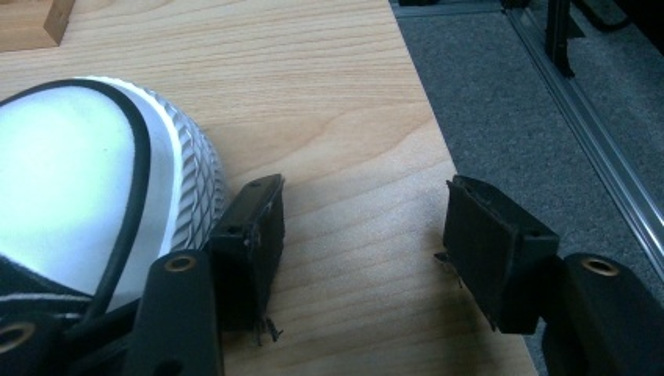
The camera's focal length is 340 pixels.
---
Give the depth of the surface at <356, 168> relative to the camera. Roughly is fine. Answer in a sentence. That's 12 centimetres.
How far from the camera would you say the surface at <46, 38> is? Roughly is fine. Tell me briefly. Looks like 15 centimetres.
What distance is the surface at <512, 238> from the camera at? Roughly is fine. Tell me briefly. Looks like 6 centimetres.
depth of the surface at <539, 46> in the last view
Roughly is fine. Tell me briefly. About 110 centimetres from the camera.
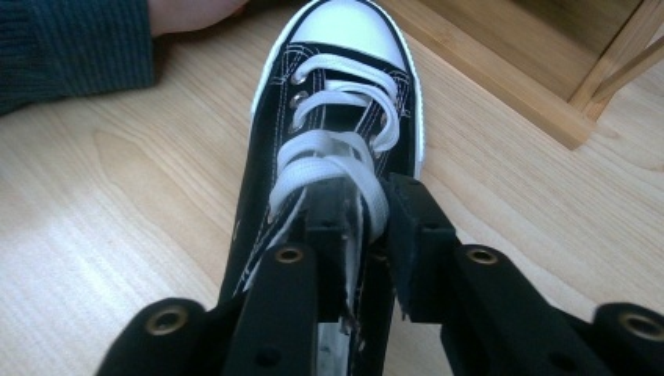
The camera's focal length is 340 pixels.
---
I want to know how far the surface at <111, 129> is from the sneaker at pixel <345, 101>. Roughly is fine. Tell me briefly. Just about 14 centimetres.
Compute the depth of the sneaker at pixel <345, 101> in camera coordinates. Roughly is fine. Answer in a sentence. The depth is 14 centimetres.
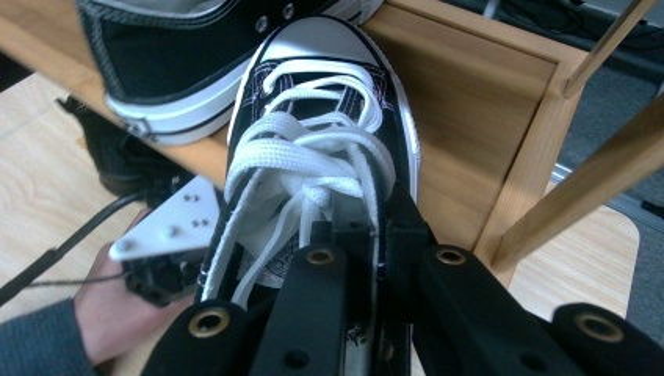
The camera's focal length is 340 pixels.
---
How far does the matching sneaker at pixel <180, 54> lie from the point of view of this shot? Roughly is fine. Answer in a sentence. The depth is 16 centimetres.
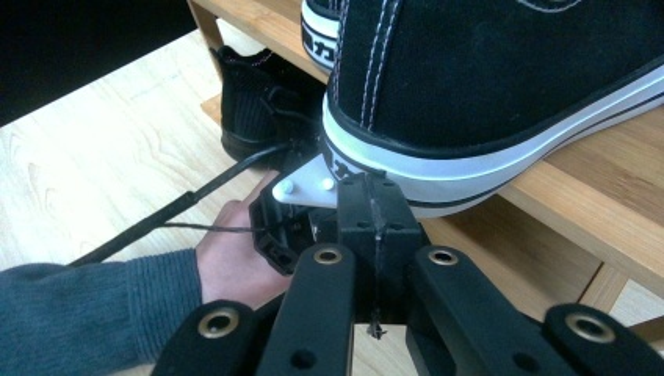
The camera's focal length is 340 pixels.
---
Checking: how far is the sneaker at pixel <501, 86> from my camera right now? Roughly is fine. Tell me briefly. Approximately 11 centimetres.
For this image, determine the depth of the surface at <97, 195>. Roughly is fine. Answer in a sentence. The depth is 38 centimetres.
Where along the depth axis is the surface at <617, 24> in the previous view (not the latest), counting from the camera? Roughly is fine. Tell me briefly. Looks like 19 centimetres.
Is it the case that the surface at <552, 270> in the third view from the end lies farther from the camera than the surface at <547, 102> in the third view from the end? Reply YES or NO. NO
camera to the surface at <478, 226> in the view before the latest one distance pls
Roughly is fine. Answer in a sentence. Its depth is about 17 centimetres.
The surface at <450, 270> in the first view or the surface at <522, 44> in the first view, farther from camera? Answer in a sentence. The surface at <522, 44> in the first view is farther.
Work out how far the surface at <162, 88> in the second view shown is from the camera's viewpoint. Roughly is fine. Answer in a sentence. That's 21 centimetres.
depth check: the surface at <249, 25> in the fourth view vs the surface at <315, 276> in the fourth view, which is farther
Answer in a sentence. The surface at <249, 25> in the fourth view lies farther out.
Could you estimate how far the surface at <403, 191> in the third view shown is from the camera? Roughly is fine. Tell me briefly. 10 centimetres from the camera.
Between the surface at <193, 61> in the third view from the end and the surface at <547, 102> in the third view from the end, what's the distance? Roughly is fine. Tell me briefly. 23 centimetres or so.
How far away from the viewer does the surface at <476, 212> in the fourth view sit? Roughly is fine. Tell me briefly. 33 centimetres, roughly.
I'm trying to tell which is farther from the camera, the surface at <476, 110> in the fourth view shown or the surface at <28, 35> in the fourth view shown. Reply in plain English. The surface at <28, 35> in the fourth view shown, by depth.
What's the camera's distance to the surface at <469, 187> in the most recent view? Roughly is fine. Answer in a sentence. Its depth is about 11 centimetres.
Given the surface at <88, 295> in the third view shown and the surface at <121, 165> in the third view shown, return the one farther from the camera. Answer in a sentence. The surface at <121, 165> in the third view shown sits farther back.
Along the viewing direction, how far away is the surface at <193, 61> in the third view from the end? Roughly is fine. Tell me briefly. Close to 21 centimetres.
